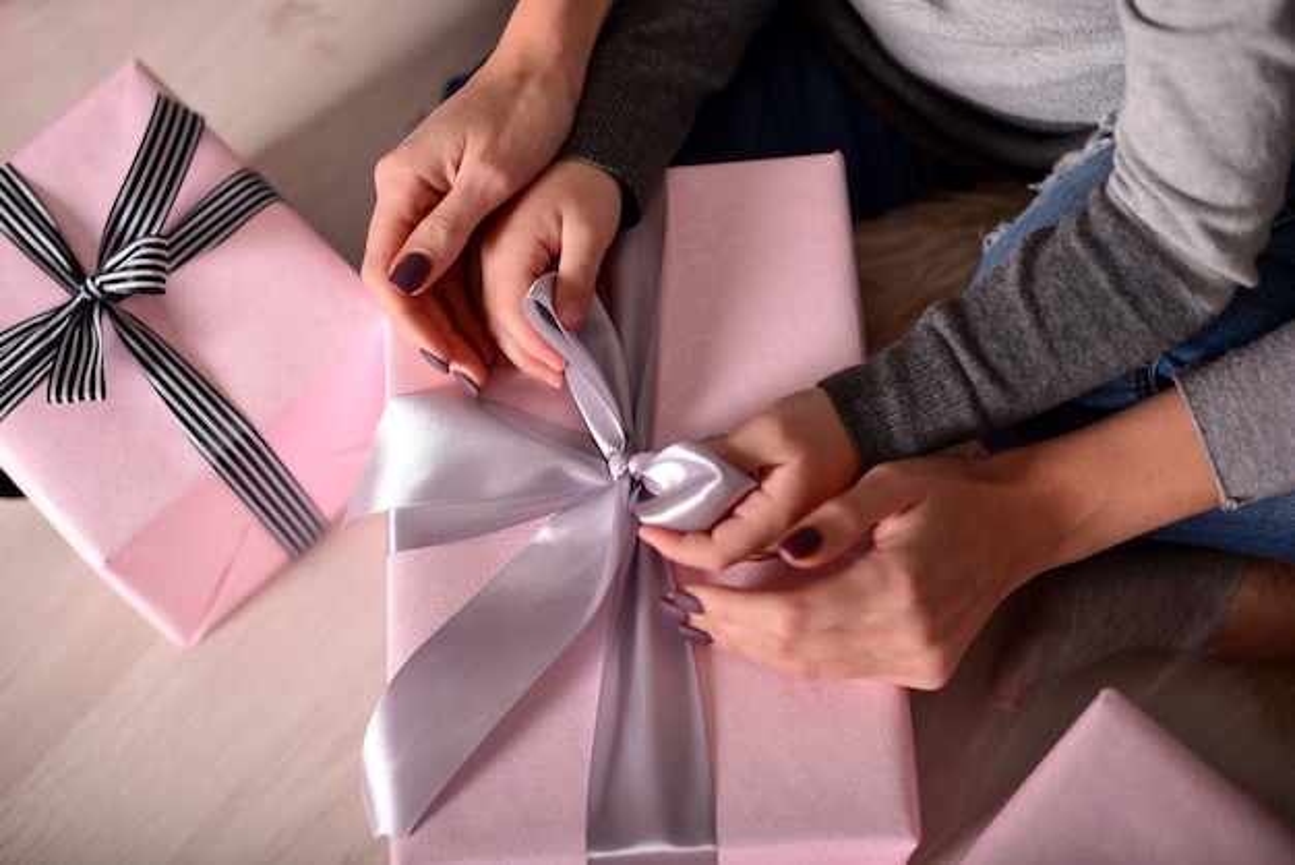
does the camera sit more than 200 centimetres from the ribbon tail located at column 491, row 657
No

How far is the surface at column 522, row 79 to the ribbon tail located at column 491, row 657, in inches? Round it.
14 inches

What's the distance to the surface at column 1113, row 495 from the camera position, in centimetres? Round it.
98 centimetres

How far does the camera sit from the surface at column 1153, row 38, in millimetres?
883 millimetres

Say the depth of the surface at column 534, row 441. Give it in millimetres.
973 millimetres

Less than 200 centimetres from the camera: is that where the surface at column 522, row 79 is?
Yes

